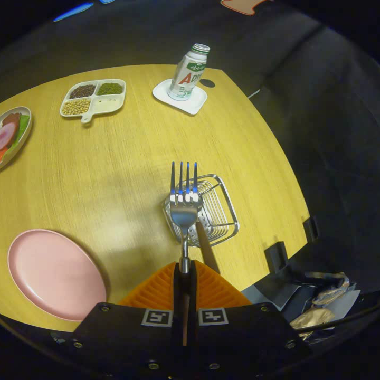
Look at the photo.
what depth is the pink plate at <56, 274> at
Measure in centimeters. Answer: About 19.4 centimeters
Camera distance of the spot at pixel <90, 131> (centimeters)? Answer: About 31.4 centimeters
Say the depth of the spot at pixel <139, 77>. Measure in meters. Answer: About 0.419 meters
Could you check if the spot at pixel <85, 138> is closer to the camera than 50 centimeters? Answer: Yes
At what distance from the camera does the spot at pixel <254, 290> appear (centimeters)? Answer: About 85.9 centimeters
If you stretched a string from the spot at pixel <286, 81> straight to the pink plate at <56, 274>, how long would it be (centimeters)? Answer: About 104.4 centimeters
